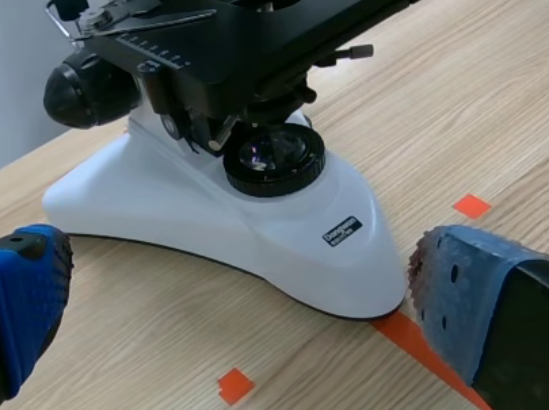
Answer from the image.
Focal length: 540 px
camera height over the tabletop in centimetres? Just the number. 28.8
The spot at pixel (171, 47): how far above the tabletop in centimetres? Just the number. 18.4
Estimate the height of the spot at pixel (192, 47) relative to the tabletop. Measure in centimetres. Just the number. 18.4
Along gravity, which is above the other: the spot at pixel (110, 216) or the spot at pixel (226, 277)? spot at pixel (110, 216)
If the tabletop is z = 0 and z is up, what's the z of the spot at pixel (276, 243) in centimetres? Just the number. 5.8
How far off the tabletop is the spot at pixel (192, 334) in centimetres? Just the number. 0.0
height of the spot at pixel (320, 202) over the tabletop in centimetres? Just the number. 6.4
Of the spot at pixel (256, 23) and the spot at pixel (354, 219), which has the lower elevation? spot at pixel (354, 219)
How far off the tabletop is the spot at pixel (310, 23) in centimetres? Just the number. 18.4
